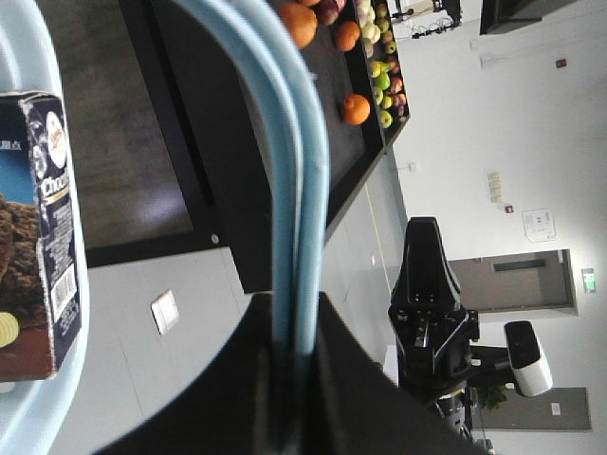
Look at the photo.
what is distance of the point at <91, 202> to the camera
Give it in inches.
Around 34 in
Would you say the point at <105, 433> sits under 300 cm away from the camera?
Yes
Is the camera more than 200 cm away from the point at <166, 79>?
No
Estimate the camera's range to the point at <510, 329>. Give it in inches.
Around 16 in
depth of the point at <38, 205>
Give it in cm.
Around 18 cm
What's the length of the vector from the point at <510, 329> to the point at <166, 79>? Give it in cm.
Around 56 cm
